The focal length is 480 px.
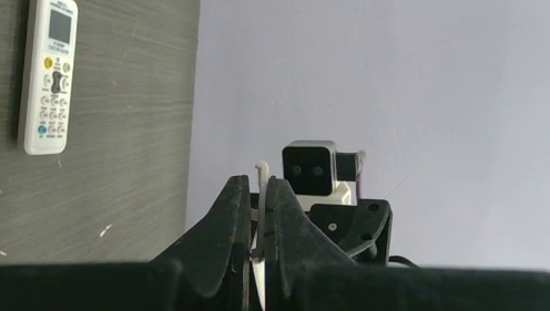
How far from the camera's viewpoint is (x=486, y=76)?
77.1 cm

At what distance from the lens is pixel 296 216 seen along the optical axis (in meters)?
0.109

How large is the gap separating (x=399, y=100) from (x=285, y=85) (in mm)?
190

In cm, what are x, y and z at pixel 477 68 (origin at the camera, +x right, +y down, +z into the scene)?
(32.6, -14.2, 77.1)

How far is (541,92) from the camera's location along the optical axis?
76.4 centimetres

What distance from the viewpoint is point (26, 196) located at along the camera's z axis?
396 mm

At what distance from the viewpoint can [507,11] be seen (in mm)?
756

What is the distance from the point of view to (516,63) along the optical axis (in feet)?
2.504

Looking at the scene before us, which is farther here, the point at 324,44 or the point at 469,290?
the point at 324,44

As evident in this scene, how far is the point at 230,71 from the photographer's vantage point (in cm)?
81.1

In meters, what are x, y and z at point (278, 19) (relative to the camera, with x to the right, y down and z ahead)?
(0.006, -0.230, 0.795)

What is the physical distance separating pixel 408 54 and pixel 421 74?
39mm

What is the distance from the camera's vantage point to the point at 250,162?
0.826 meters

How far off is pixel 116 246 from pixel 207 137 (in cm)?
29.7

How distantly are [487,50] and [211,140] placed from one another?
1.564ft

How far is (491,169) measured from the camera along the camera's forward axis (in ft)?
2.579

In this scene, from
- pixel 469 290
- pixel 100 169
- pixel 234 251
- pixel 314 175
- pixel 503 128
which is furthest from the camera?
pixel 503 128

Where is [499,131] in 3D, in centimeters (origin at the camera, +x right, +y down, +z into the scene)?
(36.2, -4.0, 77.8)

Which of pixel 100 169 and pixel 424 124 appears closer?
pixel 100 169

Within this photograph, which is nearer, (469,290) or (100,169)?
(469,290)

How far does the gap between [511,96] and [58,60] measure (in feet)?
2.226

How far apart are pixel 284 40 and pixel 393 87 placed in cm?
19.7

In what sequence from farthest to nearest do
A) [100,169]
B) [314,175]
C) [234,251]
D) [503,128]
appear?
[503,128] > [100,169] > [314,175] > [234,251]
